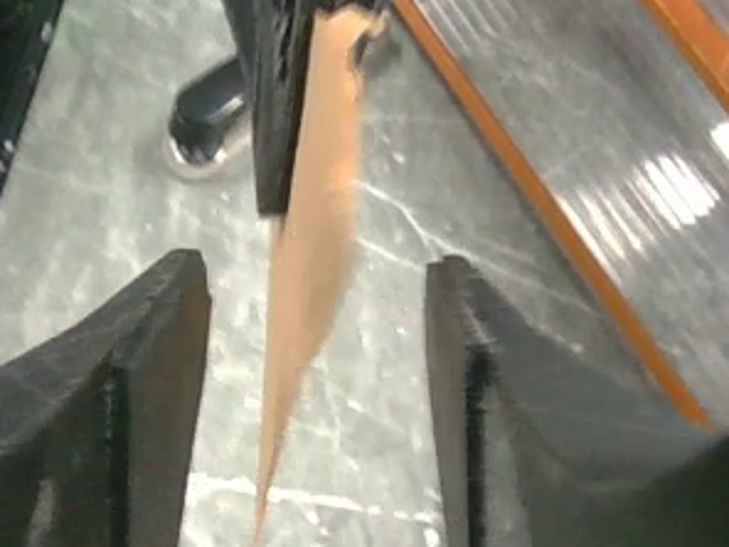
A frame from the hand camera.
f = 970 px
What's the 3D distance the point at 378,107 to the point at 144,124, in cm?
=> 13.5 cm
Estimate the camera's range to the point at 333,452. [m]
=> 0.507 m
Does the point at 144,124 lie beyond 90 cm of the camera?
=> no
